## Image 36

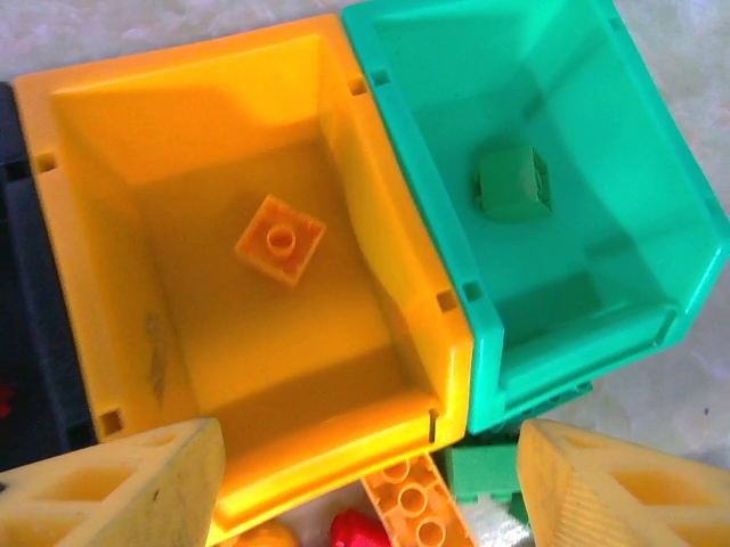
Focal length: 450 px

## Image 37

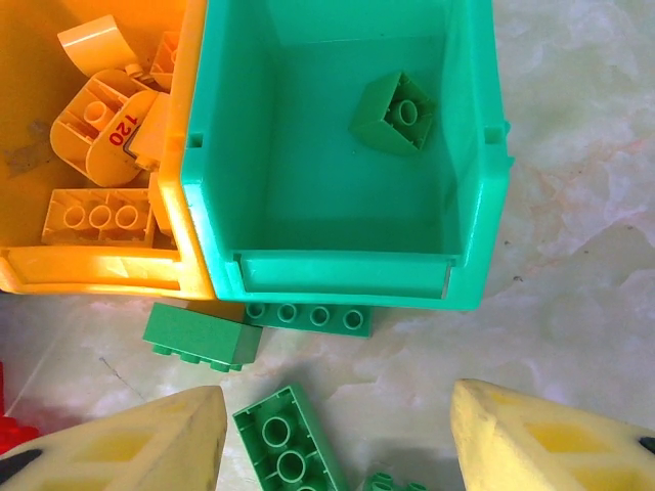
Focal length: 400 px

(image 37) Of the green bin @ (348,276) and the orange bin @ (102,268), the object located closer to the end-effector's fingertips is the green bin.
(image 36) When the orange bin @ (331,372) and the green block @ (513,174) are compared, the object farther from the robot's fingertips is the green block.
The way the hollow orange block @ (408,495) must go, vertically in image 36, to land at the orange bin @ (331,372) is up.
